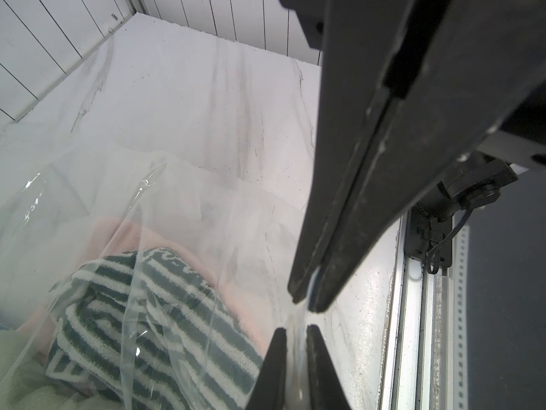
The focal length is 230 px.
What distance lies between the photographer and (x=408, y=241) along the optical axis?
1.124ft

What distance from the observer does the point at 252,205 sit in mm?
370

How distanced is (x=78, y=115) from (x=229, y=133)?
27.3 centimetres

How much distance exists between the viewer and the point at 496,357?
0.291 m

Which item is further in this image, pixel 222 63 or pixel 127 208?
pixel 222 63

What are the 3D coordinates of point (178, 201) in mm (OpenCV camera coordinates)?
(-147, -6, 369)

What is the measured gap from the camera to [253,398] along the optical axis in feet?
0.202

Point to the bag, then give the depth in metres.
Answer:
[55,198], 0.367 metres

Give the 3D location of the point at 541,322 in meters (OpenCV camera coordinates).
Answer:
(0.384, 0.157, 0.306)

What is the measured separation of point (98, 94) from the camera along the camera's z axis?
45.6cm

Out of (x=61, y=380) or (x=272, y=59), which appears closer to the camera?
(x=61, y=380)

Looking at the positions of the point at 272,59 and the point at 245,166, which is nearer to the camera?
the point at 245,166

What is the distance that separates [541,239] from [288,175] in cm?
42.6

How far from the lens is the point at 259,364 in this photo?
0.892 feet

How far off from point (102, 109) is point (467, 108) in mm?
551

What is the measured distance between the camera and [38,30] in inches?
17.98

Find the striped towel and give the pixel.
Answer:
(146, 319)

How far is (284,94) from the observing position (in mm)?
469

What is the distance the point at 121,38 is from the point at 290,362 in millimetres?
682
